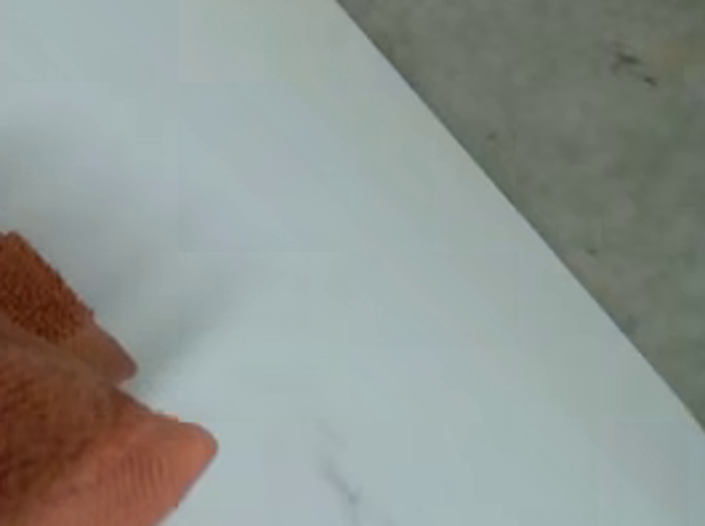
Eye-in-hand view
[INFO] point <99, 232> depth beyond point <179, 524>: 1.8 in
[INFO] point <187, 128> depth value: 15.5 in
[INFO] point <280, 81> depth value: 19.7 in
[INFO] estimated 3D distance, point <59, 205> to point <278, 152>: 6.3 in
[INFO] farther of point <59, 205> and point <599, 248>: point <599, 248>
